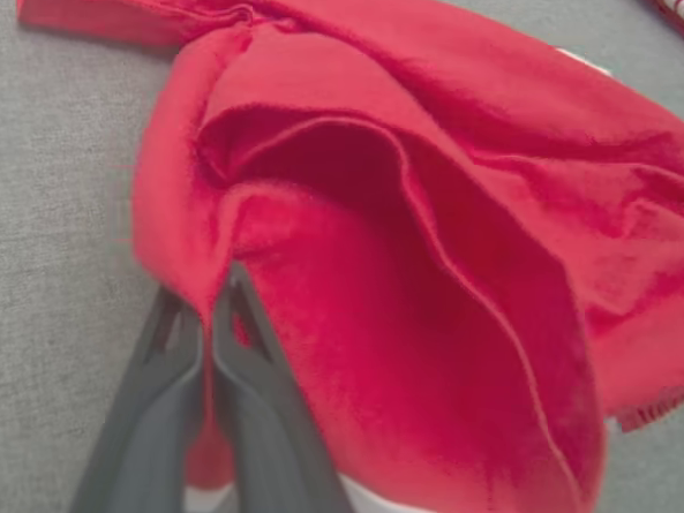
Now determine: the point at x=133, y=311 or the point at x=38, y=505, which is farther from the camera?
the point at x=133, y=311

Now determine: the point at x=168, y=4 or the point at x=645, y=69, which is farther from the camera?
the point at x=645, y=69

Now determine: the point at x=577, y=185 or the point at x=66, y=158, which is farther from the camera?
the point at x=577, y=185

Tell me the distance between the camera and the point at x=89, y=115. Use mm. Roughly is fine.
roughly 202 mm

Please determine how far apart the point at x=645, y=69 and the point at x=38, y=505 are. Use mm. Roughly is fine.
roughly 402 mm

